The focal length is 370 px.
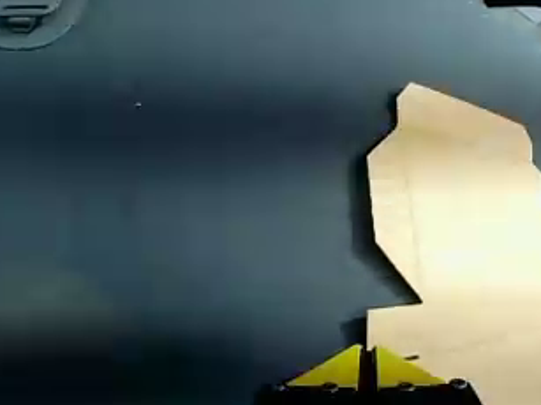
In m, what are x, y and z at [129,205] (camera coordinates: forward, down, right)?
(0.202, 0.001, -0.081)

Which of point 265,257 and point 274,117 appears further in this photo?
point 274,117

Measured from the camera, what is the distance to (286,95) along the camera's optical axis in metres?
0.255

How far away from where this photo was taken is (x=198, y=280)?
0.200 metres

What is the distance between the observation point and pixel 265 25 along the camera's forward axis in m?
0.271

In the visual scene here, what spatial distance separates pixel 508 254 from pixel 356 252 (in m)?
0.153

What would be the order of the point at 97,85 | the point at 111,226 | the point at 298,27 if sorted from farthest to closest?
the point at 298,27 > the point at 97,85 > the point at 111,226

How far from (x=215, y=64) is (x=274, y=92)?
46 mm

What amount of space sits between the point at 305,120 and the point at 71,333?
0.200 m

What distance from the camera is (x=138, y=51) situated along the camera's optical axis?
0.232 m

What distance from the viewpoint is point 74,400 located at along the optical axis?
0.158 metres

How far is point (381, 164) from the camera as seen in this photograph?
0.256 meters

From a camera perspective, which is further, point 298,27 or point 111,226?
point 298,27

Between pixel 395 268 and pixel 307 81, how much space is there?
0.149 m

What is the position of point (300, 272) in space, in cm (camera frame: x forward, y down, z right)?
(21.8, 4.1, 1.7)

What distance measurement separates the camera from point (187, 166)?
0.718ft

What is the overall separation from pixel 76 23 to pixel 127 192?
0.458 feet

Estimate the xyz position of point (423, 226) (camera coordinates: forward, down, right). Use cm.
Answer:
(25.2, 1.7, 11.0)

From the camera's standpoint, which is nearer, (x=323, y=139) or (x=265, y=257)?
(x=265, y=257)

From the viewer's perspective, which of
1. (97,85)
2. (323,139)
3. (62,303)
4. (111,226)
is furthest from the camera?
(323,139)

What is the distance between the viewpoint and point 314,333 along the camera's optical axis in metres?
0.208

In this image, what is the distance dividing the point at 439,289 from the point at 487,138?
0.168 meters

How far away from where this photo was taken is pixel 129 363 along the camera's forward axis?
0.174 meters
